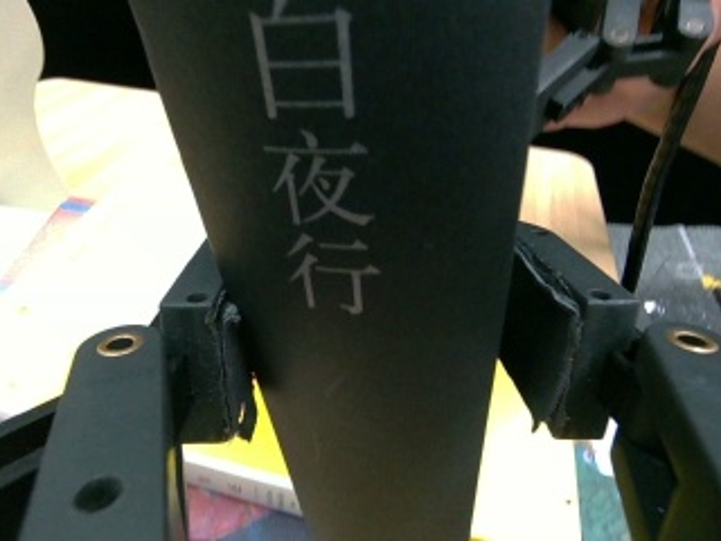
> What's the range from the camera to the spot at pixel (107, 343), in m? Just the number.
0.073
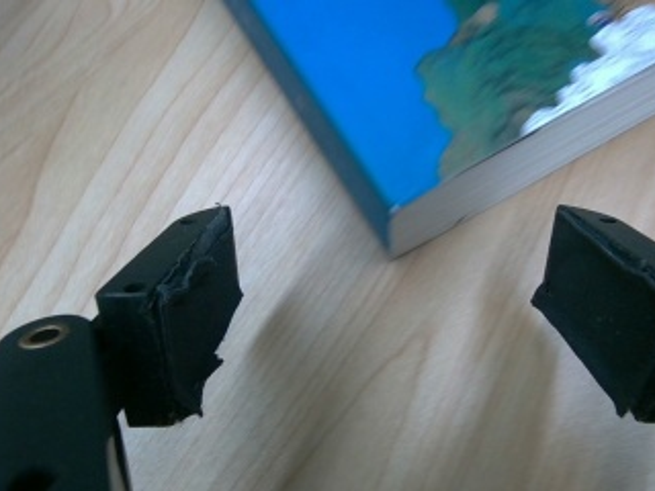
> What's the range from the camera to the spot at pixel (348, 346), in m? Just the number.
0.108
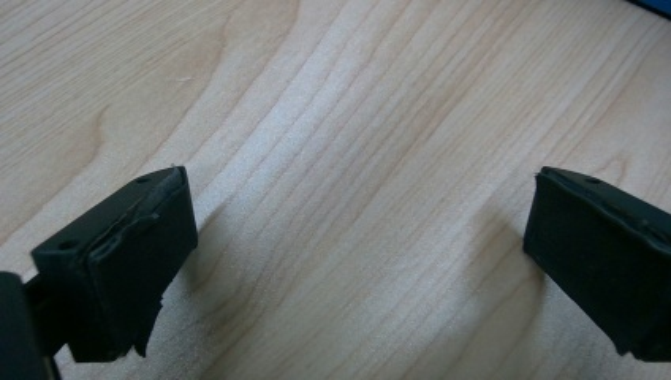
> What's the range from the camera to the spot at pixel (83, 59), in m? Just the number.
0.118
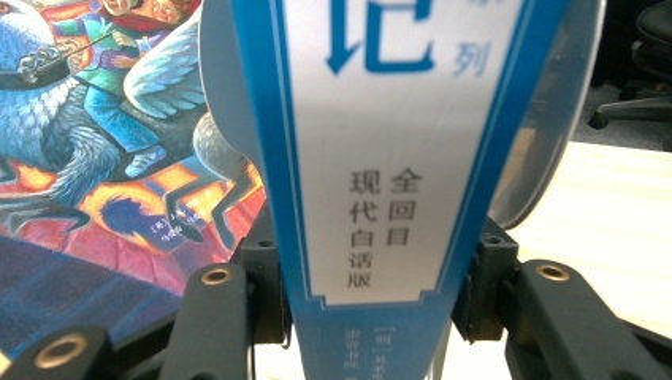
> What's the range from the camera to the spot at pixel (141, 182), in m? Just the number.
0.175
